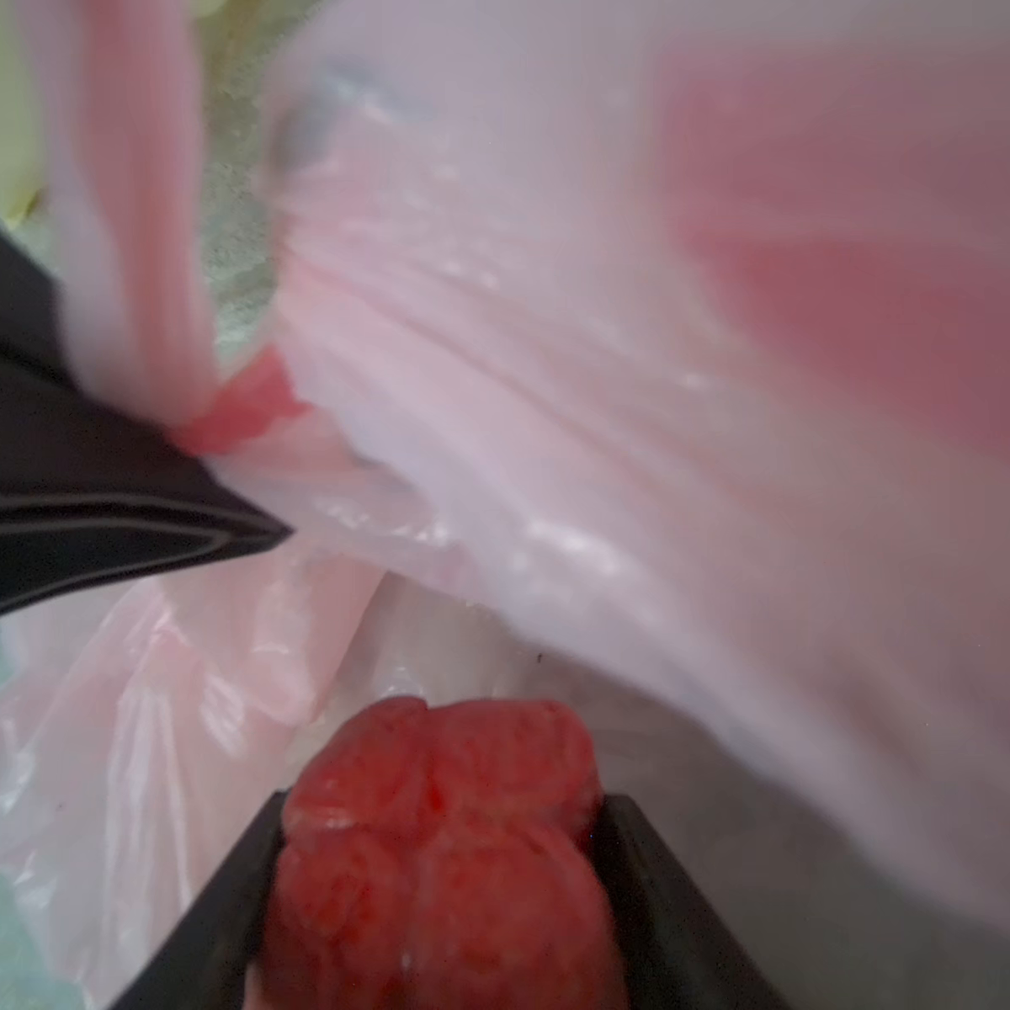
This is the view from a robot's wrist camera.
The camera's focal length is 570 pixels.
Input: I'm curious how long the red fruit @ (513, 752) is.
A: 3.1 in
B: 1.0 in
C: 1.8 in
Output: B
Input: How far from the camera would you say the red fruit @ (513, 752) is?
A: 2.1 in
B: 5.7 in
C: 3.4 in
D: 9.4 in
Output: C
